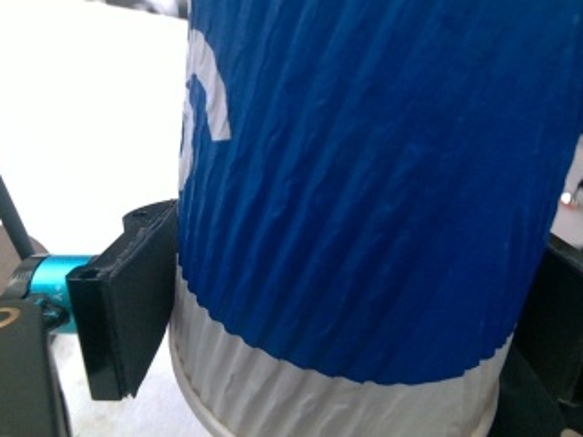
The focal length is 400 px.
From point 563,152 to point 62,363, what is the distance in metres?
0.187

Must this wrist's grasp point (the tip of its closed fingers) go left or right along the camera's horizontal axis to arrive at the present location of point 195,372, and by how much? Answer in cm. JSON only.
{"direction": "left", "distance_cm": 2.8}

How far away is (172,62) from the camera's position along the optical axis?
38.4 centimetres

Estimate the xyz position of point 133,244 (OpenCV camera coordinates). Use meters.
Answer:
(-0.030, 0.005, 0.076)

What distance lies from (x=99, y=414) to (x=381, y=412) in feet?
0.446

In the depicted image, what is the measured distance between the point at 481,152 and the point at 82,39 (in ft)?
1.496

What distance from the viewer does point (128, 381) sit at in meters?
0.072

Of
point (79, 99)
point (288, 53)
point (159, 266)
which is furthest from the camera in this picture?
point (79, 99)

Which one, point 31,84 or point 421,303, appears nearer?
point 421,303

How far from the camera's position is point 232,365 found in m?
0.066

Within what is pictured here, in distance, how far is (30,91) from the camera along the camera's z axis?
1.027 feet

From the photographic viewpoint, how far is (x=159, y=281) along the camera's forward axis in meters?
0.084

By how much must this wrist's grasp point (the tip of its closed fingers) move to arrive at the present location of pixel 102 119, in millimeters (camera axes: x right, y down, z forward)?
(-152, -83, 185)

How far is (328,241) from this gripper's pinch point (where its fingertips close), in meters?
0.062

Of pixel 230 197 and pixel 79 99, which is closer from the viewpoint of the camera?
pixel 230 197

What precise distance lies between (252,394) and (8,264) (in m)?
0.172

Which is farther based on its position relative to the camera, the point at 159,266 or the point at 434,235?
the point at 159,266

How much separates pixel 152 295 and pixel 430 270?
56mm

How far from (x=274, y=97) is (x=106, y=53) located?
40.2 centimetres

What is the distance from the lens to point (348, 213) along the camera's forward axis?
50 millimetres

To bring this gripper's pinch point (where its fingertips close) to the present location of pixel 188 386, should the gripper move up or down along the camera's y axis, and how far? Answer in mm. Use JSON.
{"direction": "down", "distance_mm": 26}

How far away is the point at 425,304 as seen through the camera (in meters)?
0.054

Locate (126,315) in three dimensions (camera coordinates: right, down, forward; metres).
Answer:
(-0.030, 0.017, 0.071)

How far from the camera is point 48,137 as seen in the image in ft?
0.896

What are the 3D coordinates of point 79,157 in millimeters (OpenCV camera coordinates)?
(-142, -41, 263)

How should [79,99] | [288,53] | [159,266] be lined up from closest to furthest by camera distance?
[288,53], [159,266], [79,99]

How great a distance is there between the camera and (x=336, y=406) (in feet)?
0.202
